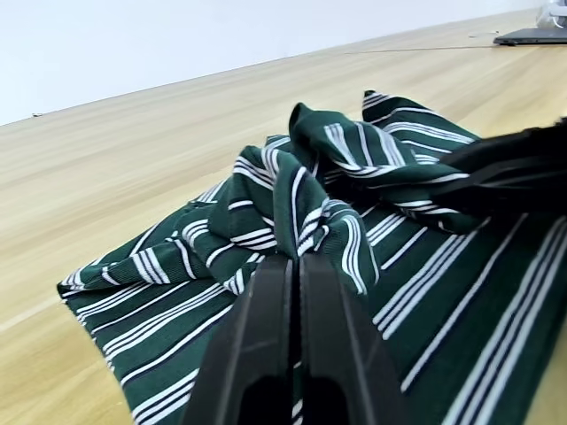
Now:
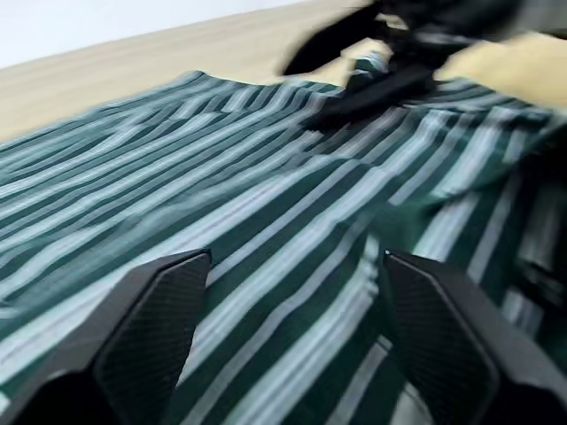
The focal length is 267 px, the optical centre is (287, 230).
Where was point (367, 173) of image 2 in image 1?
moved
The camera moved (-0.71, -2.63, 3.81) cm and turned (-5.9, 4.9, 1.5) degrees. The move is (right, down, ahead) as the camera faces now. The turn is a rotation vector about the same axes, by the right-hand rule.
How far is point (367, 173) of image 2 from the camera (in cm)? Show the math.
Same point in image 1: it moved, so can't triangulate
Depth: about 17.7 cm
